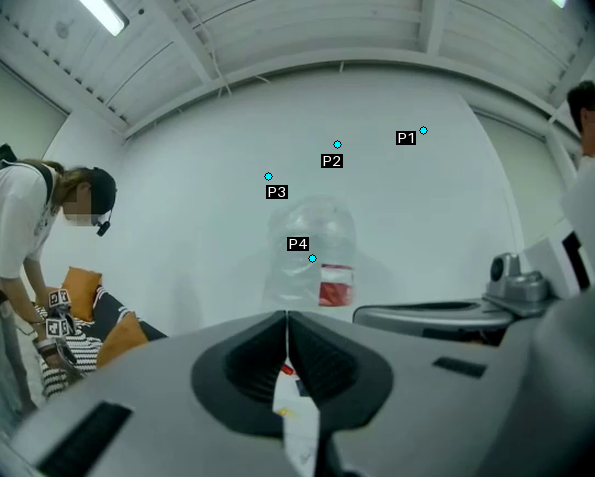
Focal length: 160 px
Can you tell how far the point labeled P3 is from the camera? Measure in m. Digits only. 0.847
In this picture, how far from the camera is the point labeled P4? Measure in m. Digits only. 0.388
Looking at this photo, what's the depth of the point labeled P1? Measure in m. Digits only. 0.720
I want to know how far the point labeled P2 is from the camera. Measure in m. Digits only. 0.805
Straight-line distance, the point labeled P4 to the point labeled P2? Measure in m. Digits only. 0.715
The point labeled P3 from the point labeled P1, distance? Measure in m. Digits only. 0.940
